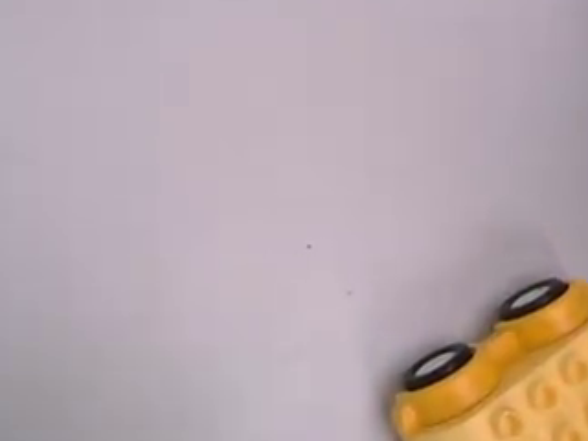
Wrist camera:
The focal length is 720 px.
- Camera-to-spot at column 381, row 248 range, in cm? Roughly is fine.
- Looks like 28 centimeters.
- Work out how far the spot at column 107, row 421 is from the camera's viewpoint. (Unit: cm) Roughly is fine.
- It's 24 centimeters away.
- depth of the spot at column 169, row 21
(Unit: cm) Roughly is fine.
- 27 centimeters, roughly.
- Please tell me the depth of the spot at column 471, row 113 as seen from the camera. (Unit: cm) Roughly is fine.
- About 30 centimeters from the camera.
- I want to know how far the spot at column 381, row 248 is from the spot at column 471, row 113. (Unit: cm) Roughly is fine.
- My estimate is 7 centimeters.
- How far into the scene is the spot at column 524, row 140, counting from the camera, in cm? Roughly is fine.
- That's 31 centimeters.
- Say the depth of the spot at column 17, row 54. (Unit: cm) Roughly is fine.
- It's about 25 centimeters away.
